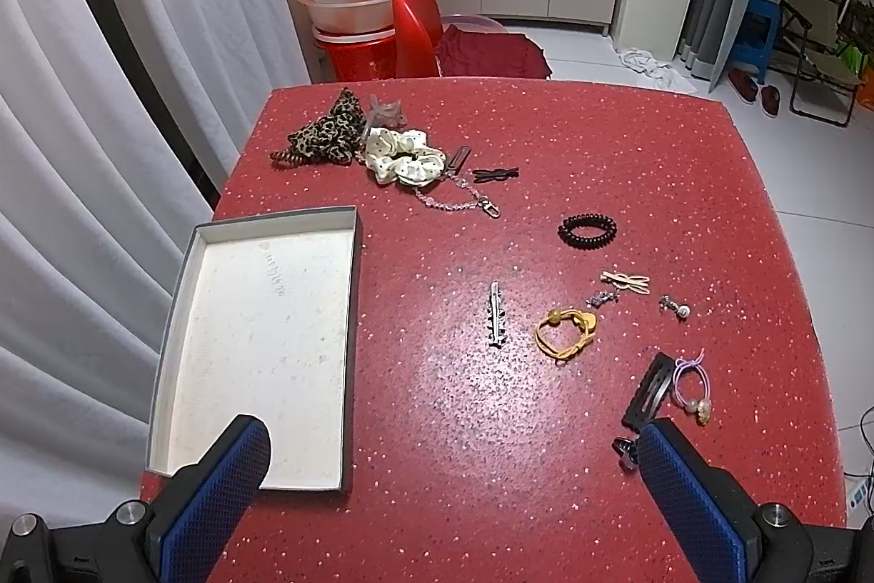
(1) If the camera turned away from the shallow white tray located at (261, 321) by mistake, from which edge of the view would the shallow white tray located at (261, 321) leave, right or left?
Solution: left
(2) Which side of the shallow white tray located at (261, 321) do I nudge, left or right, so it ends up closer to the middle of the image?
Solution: left
